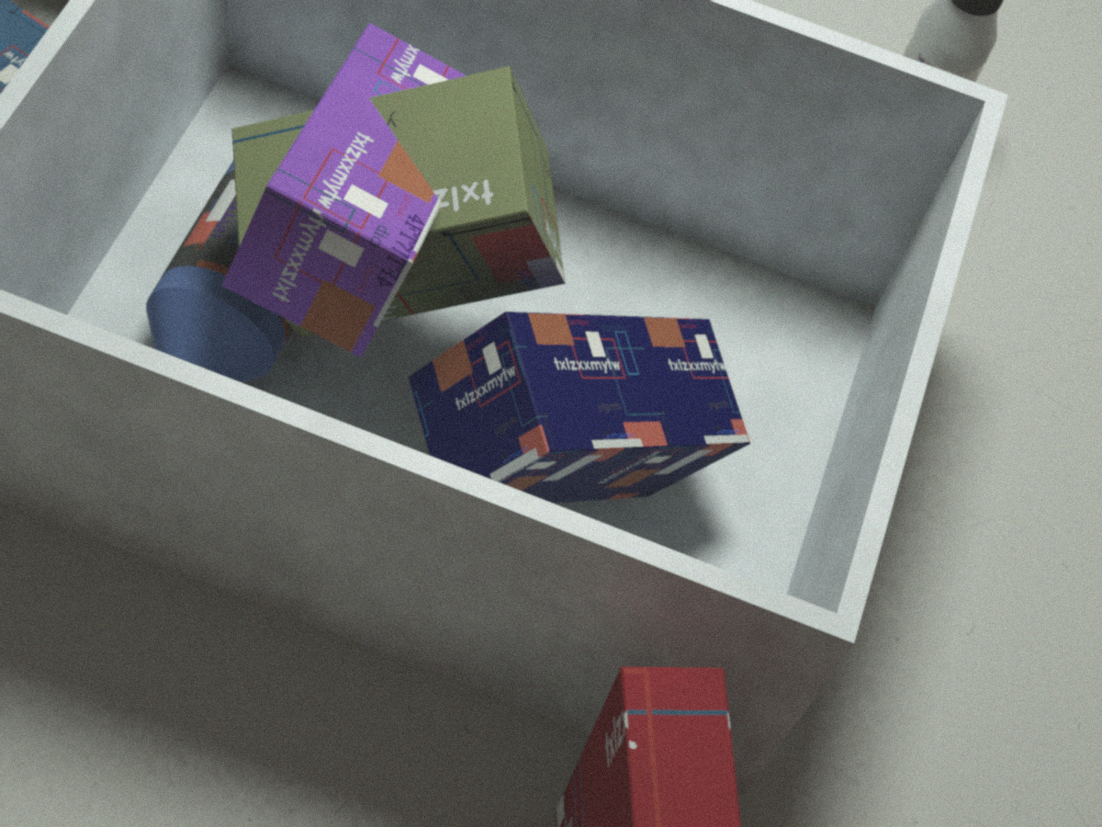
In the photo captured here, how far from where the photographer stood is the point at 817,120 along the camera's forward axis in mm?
843

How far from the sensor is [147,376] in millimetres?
662

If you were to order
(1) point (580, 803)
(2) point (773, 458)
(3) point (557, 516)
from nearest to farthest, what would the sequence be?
1. (3) point (557, 516)
2. (1) point (580, 803)
3. (2) point (773, 458)

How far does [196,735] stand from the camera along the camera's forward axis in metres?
0.76

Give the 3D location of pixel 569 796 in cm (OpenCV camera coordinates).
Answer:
(0.8, 16.2, 73.1)

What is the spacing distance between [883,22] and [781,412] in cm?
30.2

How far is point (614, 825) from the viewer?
631 millimetres

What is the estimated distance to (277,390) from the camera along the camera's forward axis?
0.86 m

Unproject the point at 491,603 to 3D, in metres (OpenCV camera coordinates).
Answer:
(-0.025, 0.079, 0.717)

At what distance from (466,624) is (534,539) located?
96 mm

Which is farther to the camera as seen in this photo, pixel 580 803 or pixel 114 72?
pixel 114 72

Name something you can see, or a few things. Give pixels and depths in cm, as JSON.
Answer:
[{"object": "box", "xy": [342, 204], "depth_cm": 70.1}]

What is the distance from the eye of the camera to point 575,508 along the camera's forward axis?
84.5 cm

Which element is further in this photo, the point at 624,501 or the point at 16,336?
the point at 624,501

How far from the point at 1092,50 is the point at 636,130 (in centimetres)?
35.2

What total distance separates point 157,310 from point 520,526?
0.819 feet

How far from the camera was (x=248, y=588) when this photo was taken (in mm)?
789

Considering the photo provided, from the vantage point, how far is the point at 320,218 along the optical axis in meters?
0.69
